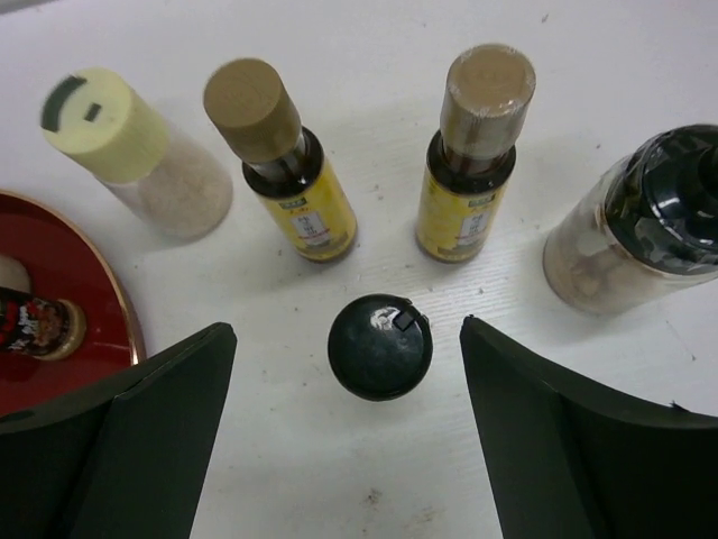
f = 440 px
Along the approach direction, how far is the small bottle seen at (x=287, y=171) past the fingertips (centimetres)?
Roughly 6.7 centimetres.
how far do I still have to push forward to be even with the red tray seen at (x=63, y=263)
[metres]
0.123 metres along the approach axis.
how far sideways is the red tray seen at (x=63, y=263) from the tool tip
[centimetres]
Just about 20.3 centimetres left.
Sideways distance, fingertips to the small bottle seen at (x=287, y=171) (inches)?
Best guess: 1.0 inches left.
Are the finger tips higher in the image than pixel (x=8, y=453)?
Yes.
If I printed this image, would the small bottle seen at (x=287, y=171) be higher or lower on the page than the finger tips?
The small bottle seen at (x=287, y=171) is higher in the image.
